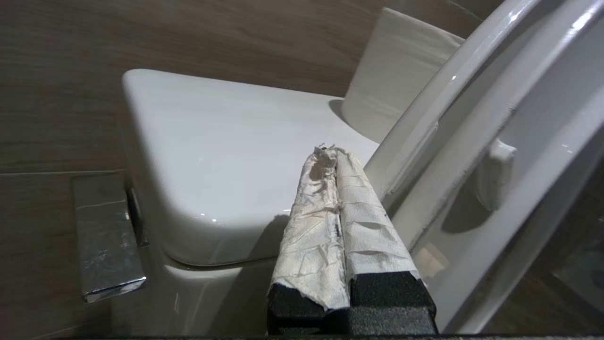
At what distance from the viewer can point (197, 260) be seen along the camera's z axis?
0.478 feet

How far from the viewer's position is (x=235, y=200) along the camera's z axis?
0.153 meters

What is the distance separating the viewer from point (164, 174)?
154 millimetres

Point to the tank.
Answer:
(227,156)

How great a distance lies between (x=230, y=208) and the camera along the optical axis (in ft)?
0.486

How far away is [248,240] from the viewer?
6.04 inches

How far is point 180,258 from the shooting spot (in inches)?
5.73

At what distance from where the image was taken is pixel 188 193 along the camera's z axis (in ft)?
0.483
